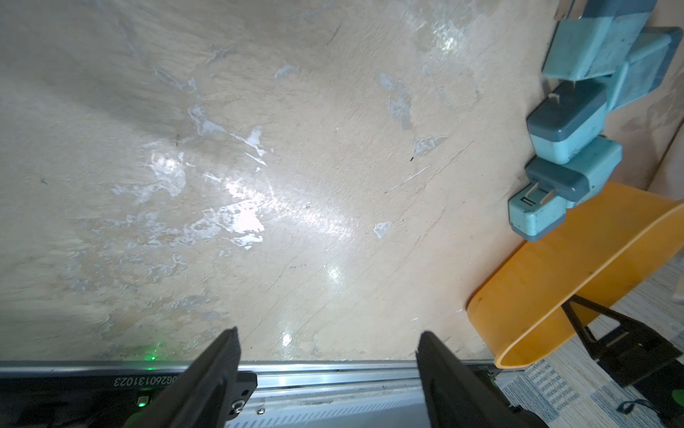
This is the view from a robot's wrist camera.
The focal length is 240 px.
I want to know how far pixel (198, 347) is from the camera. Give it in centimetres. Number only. 20.4
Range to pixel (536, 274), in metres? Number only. 0.278
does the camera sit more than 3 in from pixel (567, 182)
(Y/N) Y
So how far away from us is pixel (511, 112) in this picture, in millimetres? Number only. 178
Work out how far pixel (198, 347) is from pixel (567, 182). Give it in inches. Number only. 13.1
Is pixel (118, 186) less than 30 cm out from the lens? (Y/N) Y
